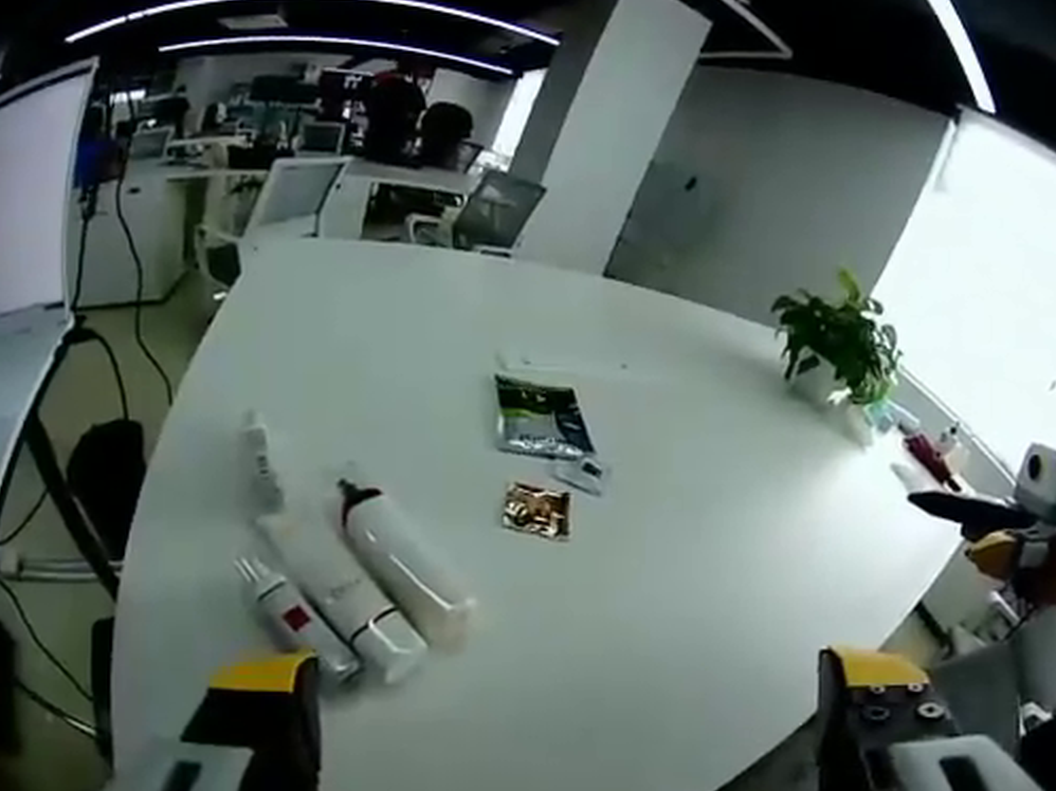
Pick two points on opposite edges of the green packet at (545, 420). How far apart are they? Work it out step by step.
Actual size: about 11.5 cm
Opposite edges: (498, 412), (587, 428)
Apparent size = sqrt((587 - 498)^2 + (428 - 412)^2) = 90 px
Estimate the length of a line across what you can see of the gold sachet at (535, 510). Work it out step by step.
Actual size: about 6.5 cm
Opposite edges: (503, 503), (567, 518)
Apparent size = sqrt((567 - 503)^2 + (518 - 503)^2) = 66 px
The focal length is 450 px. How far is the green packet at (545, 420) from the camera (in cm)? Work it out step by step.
Depth = focal length * actual size / apparent size = 450 * 11.5 / 90 = 57.5 cm
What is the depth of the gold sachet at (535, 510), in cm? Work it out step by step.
Depth = focal length * actual size / apparent size = 450 * 6.5 / 66 = 44.3 cm
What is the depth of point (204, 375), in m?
0.395
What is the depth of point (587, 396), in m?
0.645
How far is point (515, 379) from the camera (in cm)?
61.0
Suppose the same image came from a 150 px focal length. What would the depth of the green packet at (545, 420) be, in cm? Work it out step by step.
Depth = focal length * actual size / apparent size = 150 * 11.5 / 90 = 19.2 cm
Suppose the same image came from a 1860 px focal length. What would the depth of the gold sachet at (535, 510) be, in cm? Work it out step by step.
Depth = focal length * actual size / apparent size = 1860 * 6.5 / 66 = 183.2 cm
